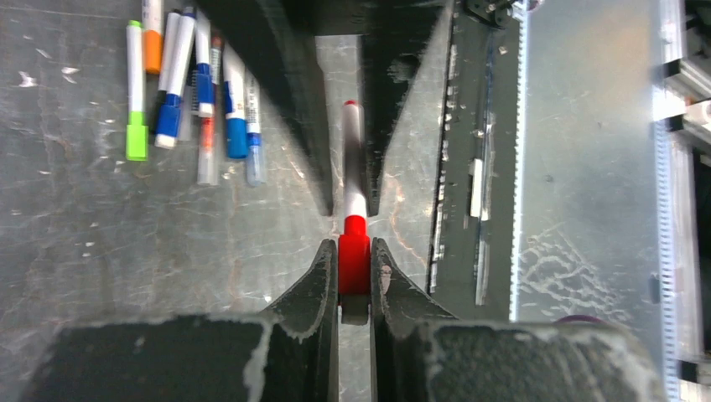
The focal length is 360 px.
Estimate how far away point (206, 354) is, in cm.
3.3
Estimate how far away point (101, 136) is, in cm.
25.9
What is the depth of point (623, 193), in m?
0.565
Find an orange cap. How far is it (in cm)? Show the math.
Position in the image: (152, 37)
Endpoints: (153, 31), (153, 73)
Size in pixels = 73 - 31 = 42 px
Physical size: about 3.2 cm
Distance from the camera = focal length * physical size / size in pixels = 360 * 3.2 / 42 = 27.4 cm
